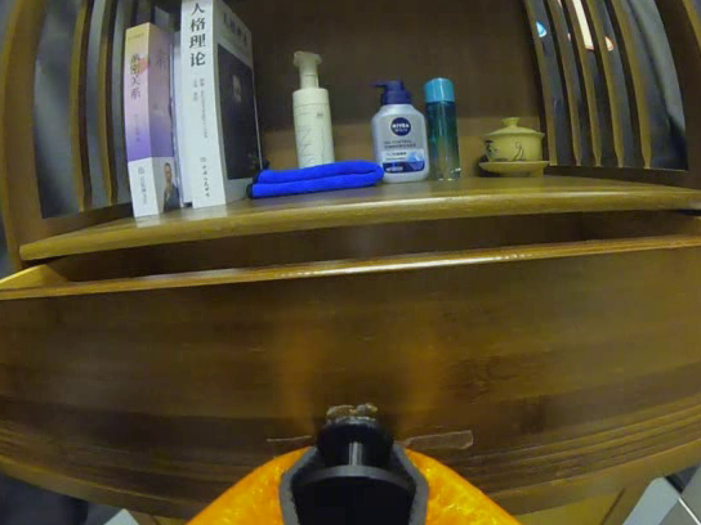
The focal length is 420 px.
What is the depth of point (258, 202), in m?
0.359
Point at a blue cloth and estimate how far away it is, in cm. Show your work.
Position in the image: (340, 175)
Edges: (252, 185), (381, 171)
Span in pixels = √((381 - 252)² + (185 - 171)²) = 130 px
True span ≈ 13.5 cm
Depth = focal length × true span / span in pixels = 420 × 13.5 / 130 = 43.6 cm
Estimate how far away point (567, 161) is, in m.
0.487
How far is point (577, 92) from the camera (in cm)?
42.4
